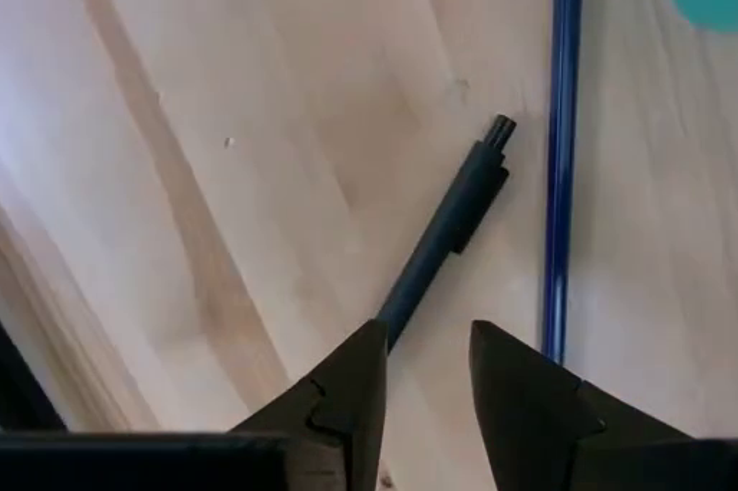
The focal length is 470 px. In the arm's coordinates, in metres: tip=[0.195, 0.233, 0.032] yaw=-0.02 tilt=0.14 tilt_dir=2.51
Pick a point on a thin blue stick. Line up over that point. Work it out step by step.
Thin blue stick: at (559, 171)
Going straight down, the gripper lands at: (440, 290)
Gap right in the picture: about 0.033 m
Gap up in the picture: about 0.038 m
Picture right, in the arm's axes = (cos(yaw), sin(yaw)) = (cos(-0.02), sin(-0.02)) = (1.000, -0.020)
Picture up, in the arm's axes = (-sin(yaw), cos(yaw)) = (0.020, 1.000)
Move = gap right * picture right + gap up * picture up = 0.033 * (1.000, -0.020) + 0.038 * (0.020, 1.000) = (0.034, 0.037) m
New position = tip + move = (0.195, 0.233) + (0.034, 0.037) = (0.229, 0.270) m
Distance to move = sqrt(0.034^2 + 0.037^2) = 0.050 m
Lined up already (within 0.02 m)? 0.050 >= 0.02, so no
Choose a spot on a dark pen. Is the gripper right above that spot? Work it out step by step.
Dark pen: at (452, 227)
Going straight down, the gripper lands at: (440, 290)
Gap right in the picture: about 0.004 m
Gap up in the picture: about 0.021 m
Picture right, in the arm's axes = (cos(yaw), sin(yaw)) = (cos(-0.02), sin(-0.02)) = (1.000, -0.020)
Picture up, in the arm's axes = (-sin(yaw), cos(yaw)) = (0.020, 1.000)
Move = gap right * picture right + gap up * picture up = 0.004 * (1.000, -0.020) + 0.021 * (0.020, 1.000) = (0.004, 0.021) m
New position = tip + move = (0.195, 0.233) + (0.004, 0.021) = (0.199, 0.254) m
Distance to move = sqrt(0.004^2 + 0.021^2) = 0.021 m
Lined up (within 0.02 m)? 0.021 >= 0.02, so no
